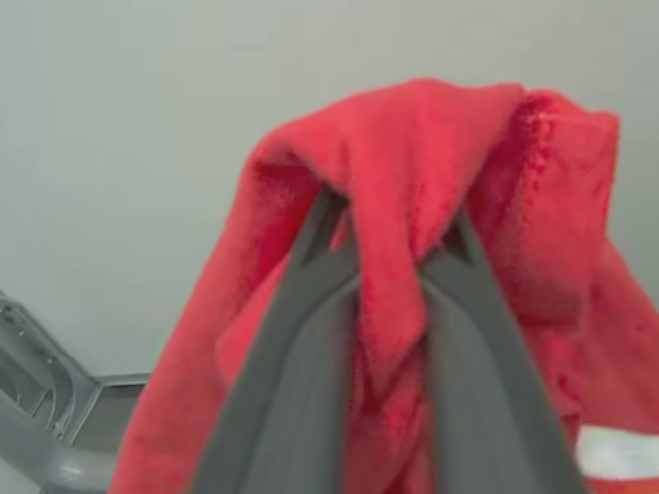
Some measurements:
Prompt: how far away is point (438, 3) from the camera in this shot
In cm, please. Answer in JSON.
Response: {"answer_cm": 42.8}

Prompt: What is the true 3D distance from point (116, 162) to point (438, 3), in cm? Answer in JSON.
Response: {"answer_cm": 32.9}

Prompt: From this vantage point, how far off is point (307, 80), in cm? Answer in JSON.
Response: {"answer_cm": 49.5}

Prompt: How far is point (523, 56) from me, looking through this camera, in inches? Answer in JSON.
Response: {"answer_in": 17.5}

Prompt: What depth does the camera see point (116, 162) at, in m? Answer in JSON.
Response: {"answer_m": 0.599}

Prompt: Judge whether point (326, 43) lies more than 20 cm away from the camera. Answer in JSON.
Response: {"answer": true}

